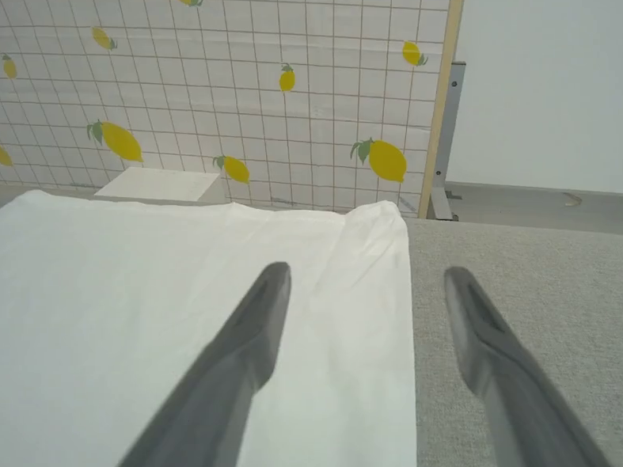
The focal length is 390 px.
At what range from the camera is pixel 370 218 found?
1.077 ft

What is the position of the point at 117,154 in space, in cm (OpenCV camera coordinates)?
(-44.0, -18.0, 93.6)

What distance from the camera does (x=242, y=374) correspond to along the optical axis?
74mm

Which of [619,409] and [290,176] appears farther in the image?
[290,176]

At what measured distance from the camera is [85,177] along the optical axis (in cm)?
99.3

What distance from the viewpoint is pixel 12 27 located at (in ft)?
2.646

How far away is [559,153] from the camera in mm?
901

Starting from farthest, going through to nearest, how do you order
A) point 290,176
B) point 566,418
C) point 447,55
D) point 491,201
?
1. point 491,201
2. point 290,176
3. point 447,55
4. point 566,418

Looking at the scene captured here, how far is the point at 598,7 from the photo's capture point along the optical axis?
721mm

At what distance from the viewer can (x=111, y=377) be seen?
20.5 cm

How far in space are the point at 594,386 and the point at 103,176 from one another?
104.4 cm

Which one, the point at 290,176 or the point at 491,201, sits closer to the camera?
the point at 290,176

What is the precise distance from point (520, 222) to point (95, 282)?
0.973m

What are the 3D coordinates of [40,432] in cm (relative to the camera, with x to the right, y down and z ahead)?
(-12.2, 9.0, 18.2)

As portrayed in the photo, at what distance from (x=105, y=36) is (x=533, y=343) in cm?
89.0

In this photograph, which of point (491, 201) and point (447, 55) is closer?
point (447, 55)

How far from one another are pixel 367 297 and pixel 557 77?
851mm

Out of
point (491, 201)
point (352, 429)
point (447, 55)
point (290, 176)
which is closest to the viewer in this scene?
point (352, 429)

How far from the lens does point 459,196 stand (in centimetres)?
104.8

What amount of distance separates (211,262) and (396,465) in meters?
0.182

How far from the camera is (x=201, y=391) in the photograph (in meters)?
0.068

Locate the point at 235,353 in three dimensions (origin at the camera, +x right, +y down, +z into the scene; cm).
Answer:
(-1.4, 2.3, 7.6)

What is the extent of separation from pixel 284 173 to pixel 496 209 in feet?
1.929
